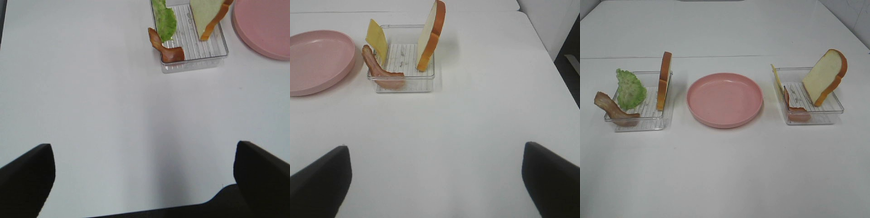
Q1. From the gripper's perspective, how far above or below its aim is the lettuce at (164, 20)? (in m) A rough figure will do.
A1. 0.06 m up.

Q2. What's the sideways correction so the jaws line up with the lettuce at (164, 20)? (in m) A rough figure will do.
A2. 0.05 m to the right.

